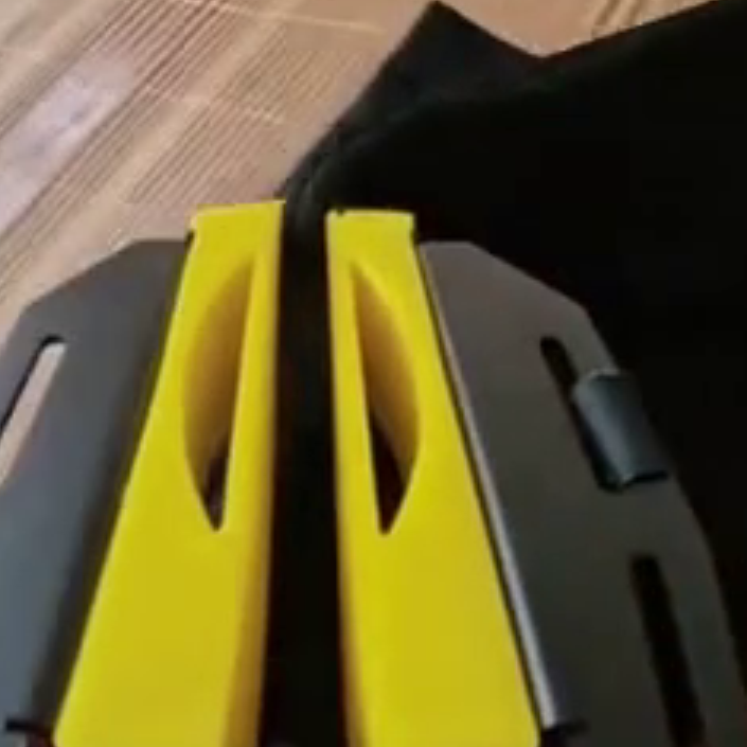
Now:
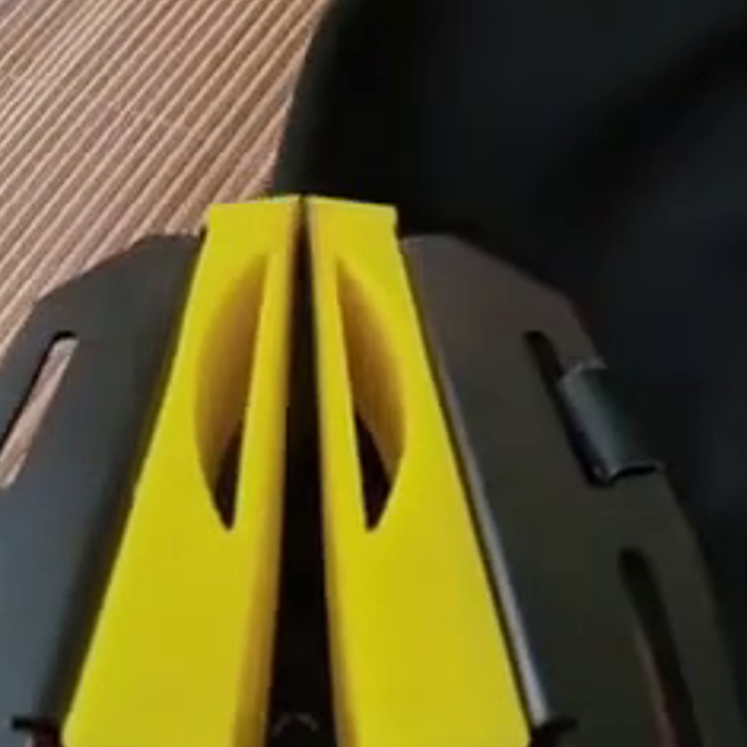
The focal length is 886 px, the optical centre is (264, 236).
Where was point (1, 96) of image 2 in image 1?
out of view
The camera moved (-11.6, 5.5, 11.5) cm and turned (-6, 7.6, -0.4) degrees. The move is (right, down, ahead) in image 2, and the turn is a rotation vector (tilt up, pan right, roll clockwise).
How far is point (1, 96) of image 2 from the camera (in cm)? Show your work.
Same point in image 1: out of view, so can't triangulate
Estimated depth ~ 35.5 cm
